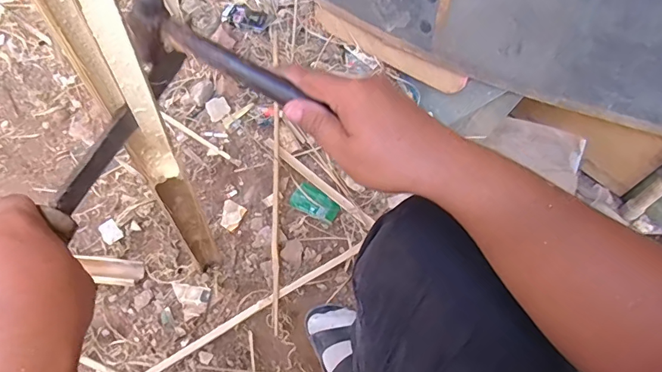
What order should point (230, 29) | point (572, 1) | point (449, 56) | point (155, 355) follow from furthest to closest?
1. point (230, 29)
2. point (449, 56)
3. point (155, 355)
4. point (572, 1)

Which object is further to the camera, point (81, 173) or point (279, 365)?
point (279, 365)

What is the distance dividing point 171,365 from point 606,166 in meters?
0.892

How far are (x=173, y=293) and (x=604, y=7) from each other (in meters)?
0.831

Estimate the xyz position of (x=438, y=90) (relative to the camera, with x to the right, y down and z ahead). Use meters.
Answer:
(0.226, -0.201, 0.947)

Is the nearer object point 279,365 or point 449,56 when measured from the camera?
point 279,365

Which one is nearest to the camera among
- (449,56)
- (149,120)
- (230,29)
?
(149,120)

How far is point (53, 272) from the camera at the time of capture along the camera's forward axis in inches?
9.82

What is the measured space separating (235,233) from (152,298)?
0.189m

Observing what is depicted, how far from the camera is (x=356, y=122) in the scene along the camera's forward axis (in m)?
0.307

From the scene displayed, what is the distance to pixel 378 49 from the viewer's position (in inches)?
39.68

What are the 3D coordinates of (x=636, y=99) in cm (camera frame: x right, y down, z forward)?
(49.1, -13.9, 72.6)

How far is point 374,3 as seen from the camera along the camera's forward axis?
3.097 ft

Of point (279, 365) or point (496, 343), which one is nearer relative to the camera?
point (496, 343)

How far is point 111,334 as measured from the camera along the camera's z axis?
770 mm

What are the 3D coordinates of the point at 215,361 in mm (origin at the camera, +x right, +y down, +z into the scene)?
(-193, 294, 747)

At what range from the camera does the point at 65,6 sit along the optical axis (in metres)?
0.261

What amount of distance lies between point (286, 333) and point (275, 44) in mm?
676

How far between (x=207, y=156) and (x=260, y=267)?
284 mm

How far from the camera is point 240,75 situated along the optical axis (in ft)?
1.111

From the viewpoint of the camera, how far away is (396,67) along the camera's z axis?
99.7cm

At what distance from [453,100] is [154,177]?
2.203 feet

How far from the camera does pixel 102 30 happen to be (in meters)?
0.275
